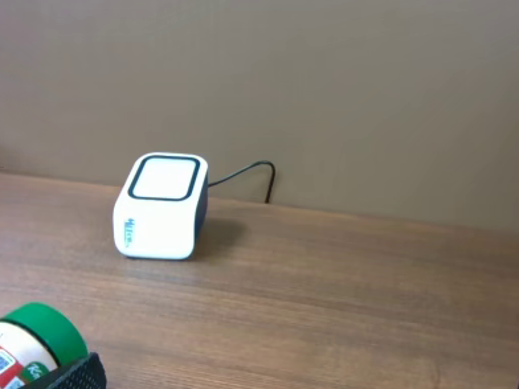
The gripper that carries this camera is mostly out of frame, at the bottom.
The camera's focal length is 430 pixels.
Q1. Find the left/right offset of the green lid relative to the tips of the gripper. A rough figure will do.
A1. left: 18 cm

Q2. What's the approach-axis offset to the green lid from the fingertips? A rough figure will do.
A2. 16 cm

